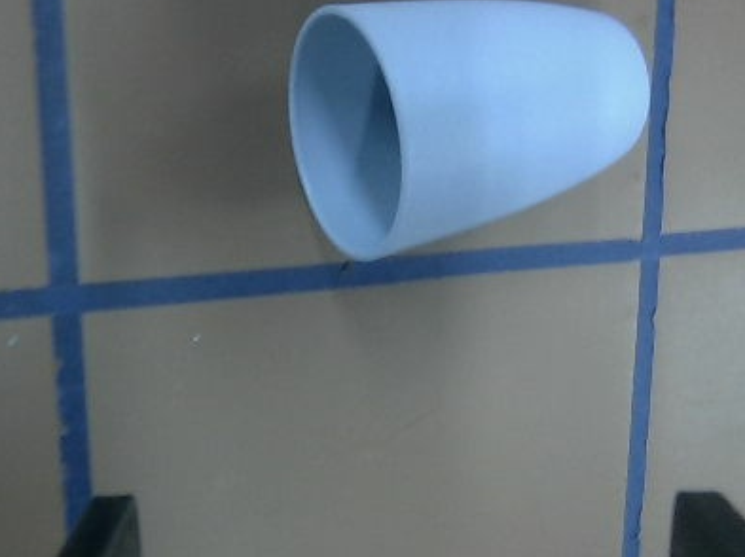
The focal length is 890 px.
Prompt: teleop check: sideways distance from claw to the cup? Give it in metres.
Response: right: 0.015

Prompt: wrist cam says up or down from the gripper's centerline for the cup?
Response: up

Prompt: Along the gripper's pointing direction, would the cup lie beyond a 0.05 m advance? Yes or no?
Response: Yes.

